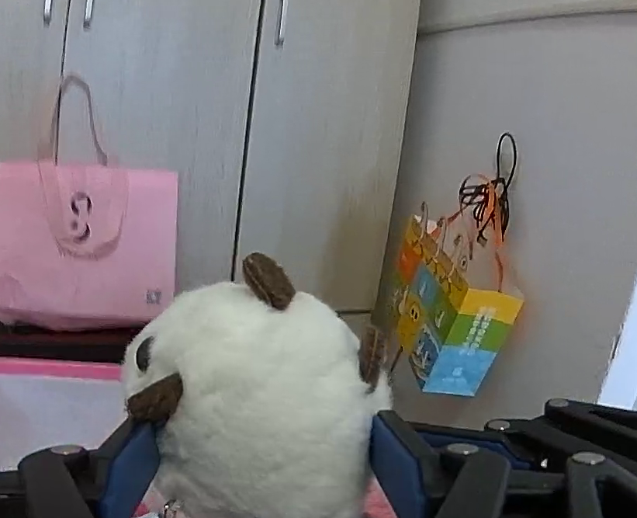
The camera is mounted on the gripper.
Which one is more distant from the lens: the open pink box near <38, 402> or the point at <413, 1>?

The point at <413, 1>

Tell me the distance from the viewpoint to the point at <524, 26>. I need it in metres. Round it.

0.89 metres

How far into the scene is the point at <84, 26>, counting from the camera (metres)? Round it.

0.88 metres

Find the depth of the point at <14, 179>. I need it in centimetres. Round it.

84 centimetres

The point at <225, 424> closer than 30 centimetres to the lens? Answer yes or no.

Yes

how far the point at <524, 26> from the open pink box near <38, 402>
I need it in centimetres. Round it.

91 centimetres

